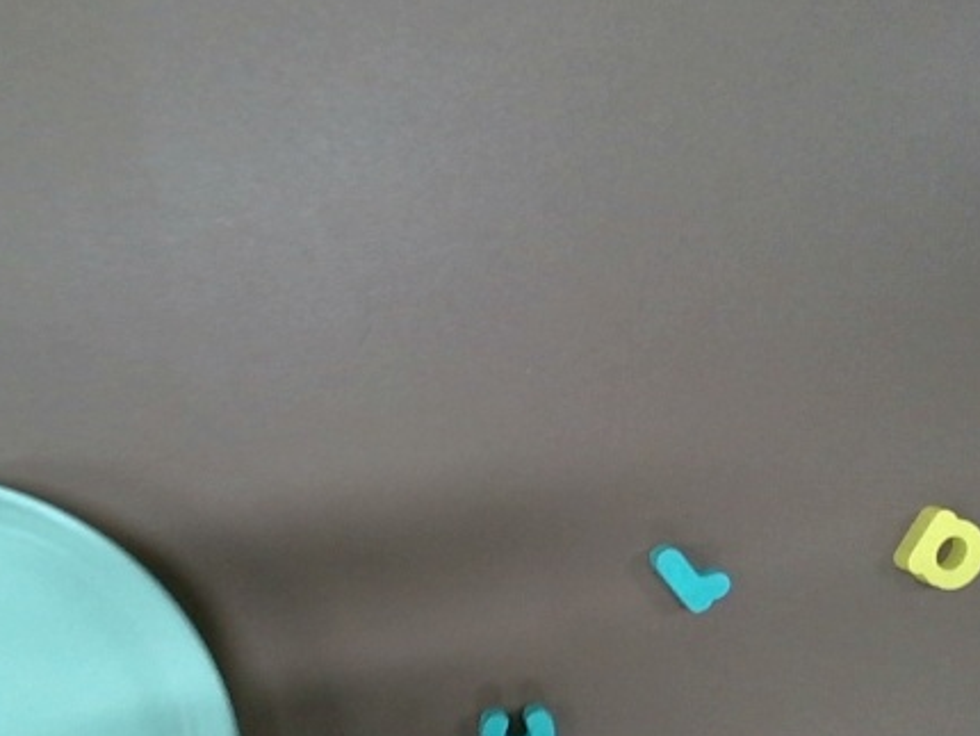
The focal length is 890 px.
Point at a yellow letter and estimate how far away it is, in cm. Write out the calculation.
Position in the image: (944, 550)
Opposite edges: (927, 581), (962, 517)
Span in the image = √((962 - 927)² + (581 - 517)²) = 73 px
Actual span ≈ 2.4 cm
Depth = focal length · actual span / span in the image = 890 · 2.4 / 73 = 29.3 cm
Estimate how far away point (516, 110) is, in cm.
27.4
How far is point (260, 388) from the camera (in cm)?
28.1
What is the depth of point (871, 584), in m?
0.302
